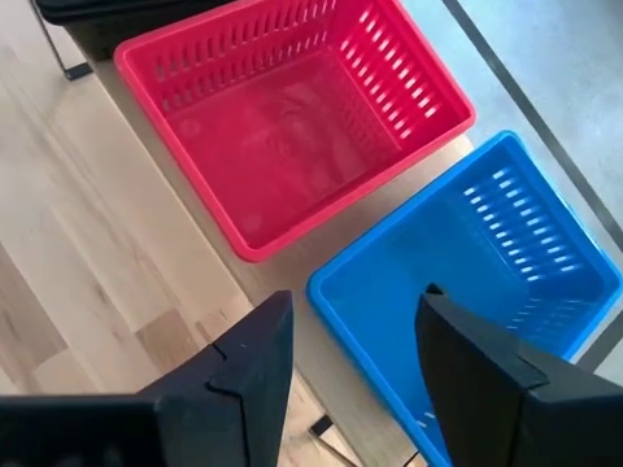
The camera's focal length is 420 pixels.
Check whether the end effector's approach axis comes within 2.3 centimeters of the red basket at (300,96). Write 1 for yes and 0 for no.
0
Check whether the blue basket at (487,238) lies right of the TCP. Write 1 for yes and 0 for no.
1
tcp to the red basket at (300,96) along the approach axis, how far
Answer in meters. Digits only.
0.188
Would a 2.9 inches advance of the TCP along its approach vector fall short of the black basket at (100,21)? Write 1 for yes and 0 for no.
1
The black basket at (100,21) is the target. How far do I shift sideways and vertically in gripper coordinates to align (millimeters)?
left: 130, then up: 85
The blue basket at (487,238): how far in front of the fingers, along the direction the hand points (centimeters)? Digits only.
16.8
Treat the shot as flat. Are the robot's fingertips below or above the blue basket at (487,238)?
below
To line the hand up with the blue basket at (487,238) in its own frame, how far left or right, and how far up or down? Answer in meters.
right: 0.103, then down: 0.046
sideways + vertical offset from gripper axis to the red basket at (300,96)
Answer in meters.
left: 0.022, then up: 0.044
